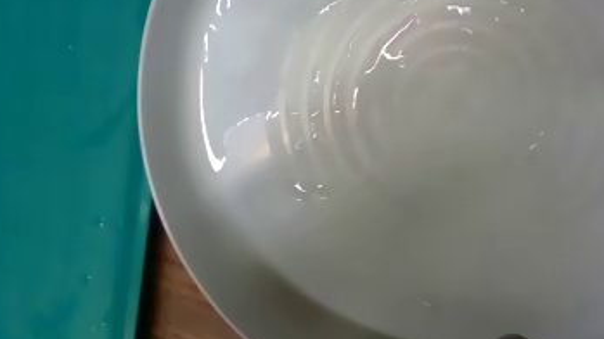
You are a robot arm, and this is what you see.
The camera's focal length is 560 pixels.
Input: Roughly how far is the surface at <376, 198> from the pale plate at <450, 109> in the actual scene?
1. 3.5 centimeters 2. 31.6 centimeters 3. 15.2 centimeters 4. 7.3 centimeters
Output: 1. 3.5 centimeters
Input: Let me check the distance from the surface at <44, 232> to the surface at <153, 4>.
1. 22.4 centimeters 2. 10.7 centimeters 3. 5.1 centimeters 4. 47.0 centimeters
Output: 2. 10.7 centimeters
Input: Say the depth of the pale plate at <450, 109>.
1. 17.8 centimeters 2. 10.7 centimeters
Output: 1. 17.8 centimeters
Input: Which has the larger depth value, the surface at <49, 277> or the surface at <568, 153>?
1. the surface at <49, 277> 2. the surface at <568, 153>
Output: 1. the surface at <49, 277>
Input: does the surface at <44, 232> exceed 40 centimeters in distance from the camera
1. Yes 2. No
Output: 2. No
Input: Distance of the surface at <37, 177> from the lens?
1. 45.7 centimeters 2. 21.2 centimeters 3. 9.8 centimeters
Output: 2. 21.2 centimeters
